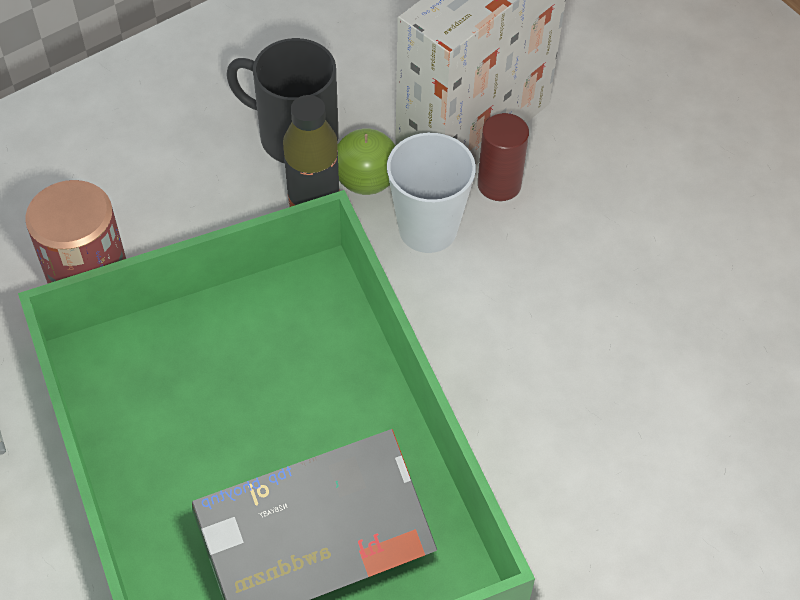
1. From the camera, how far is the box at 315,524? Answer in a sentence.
It's 103.7 centimeters away.
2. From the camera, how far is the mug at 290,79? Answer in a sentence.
It's 133.7 centimeters away.
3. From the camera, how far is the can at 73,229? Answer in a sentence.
It's 115.1 centimeters away.
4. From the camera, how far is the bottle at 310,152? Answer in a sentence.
It's 119.7 centimeters away.
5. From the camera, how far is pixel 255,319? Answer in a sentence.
It's 123.0 centimeters away.
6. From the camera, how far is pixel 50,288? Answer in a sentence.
It's 116.0 centimeters away.
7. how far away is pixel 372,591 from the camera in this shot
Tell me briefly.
Around 109.1 centimeters.
